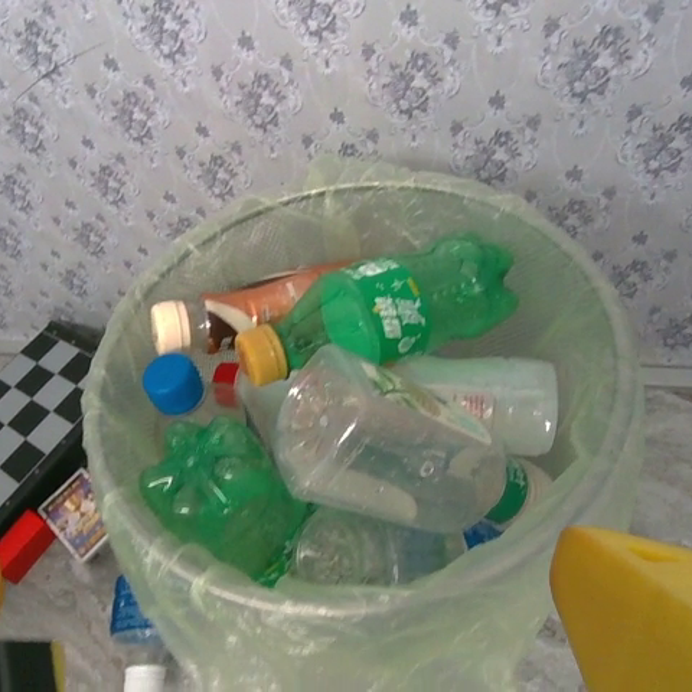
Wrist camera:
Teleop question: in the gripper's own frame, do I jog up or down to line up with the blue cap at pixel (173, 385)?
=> Move the gripper down.
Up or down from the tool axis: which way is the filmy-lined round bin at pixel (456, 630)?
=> It's down.
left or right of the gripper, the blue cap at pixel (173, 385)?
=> I'd say left.
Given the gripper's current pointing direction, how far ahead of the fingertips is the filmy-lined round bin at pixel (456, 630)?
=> 67 millimeters ahead.
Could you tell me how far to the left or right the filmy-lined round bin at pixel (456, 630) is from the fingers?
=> That's 65 millimeters right.
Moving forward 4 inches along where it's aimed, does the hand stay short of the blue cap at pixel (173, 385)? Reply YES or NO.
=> YES.
